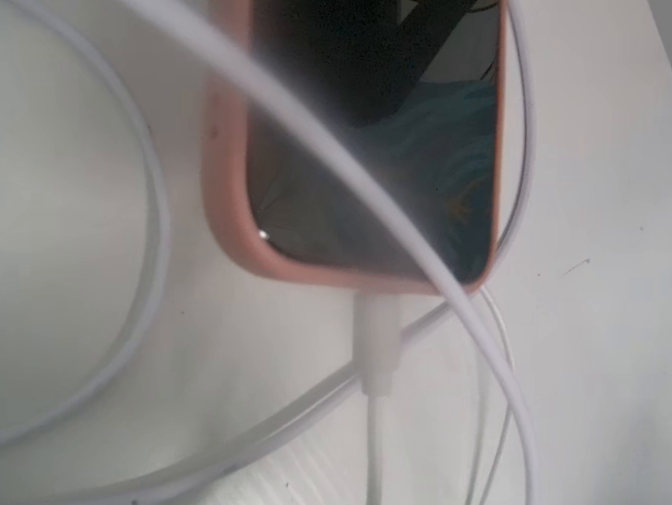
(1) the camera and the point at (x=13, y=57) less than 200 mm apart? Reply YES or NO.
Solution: YES
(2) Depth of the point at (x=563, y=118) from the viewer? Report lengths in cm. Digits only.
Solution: 26.1
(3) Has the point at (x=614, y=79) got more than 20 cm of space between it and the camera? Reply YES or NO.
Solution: YES
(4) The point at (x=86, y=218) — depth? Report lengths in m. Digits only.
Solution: 0.125
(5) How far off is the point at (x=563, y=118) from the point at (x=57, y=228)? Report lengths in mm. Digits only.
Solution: 232
